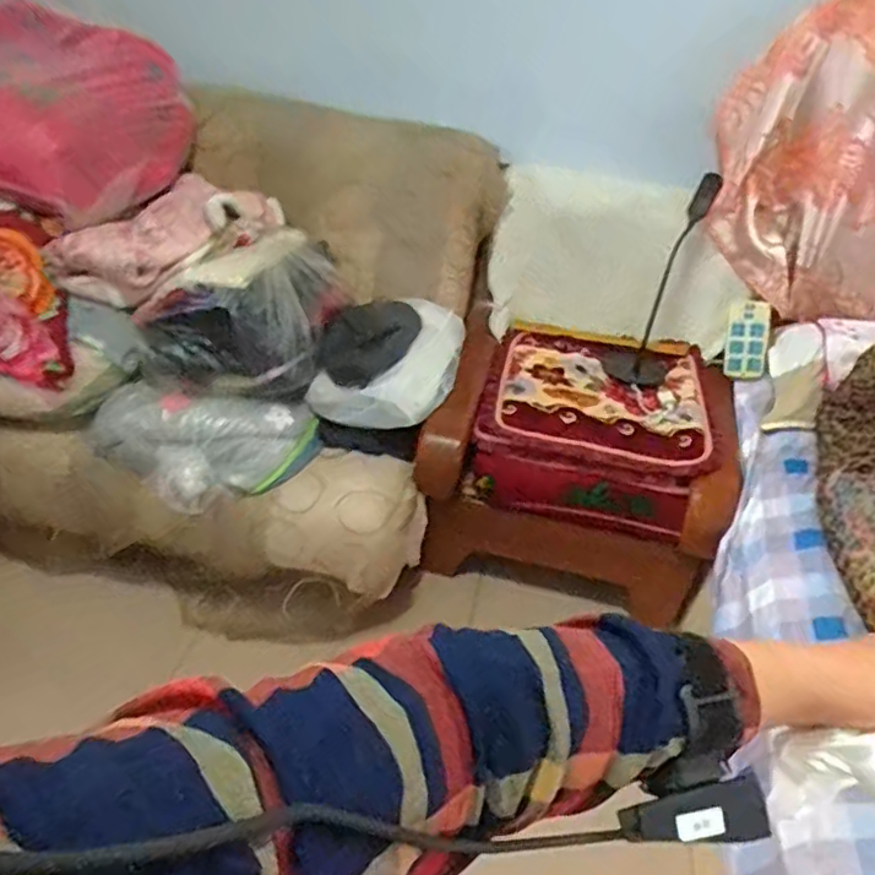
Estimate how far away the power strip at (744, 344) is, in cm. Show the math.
Edges: (752, 299), (742, 380)
Actual size ≈ 20.0 cm
Size in pixels = √((752 - 742)² + (380 - 299)²) = 82 px
Focal length ≈ 720 px
Distance from the camera = focal length · actual size / size in pixels = 720 · 20.0 / 82 = 175.6 cm
